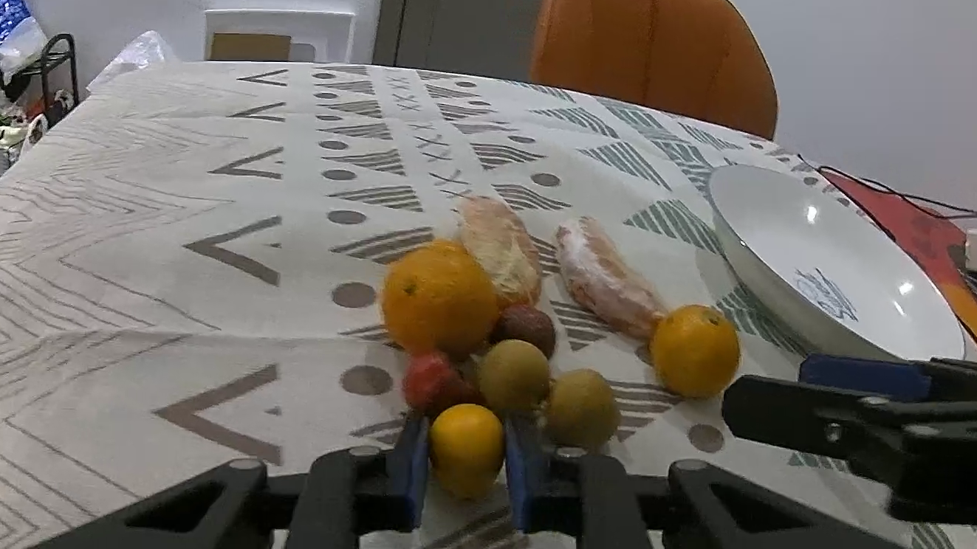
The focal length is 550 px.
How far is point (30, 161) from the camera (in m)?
0.254
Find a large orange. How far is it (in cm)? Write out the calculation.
Pixel: (436, 296)
Edge pixels: (382, 301), (496, 301)
Span in pixels = 496 - 382 = 114 px
True span: about 4.0 cm
Distance from the camera = focal length * true span / span in pixels = 550 * 4.0 / 114 = 19.3 cm
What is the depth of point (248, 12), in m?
1.347
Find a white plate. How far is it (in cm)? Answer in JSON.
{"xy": [822, 266], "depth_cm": 33.1}
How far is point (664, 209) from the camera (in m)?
0.327
